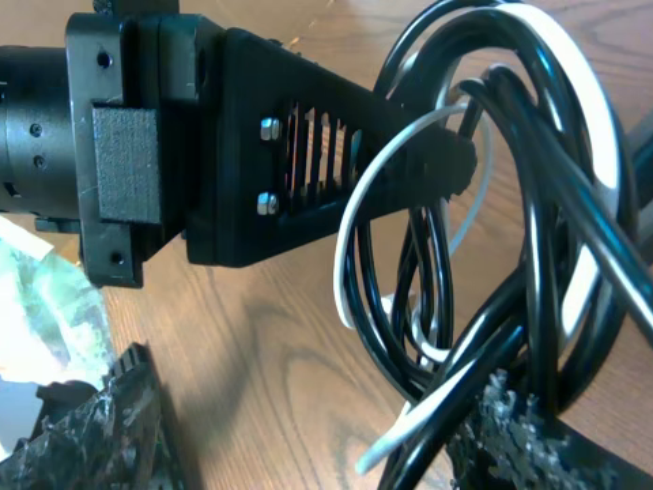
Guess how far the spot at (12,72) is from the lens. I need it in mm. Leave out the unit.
119
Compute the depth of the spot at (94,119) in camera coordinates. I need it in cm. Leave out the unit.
9.3
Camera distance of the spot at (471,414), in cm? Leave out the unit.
8.6
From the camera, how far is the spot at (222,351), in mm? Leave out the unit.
536
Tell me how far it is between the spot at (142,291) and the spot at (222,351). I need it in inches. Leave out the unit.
11.3
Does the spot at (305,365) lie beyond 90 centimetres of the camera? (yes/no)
no
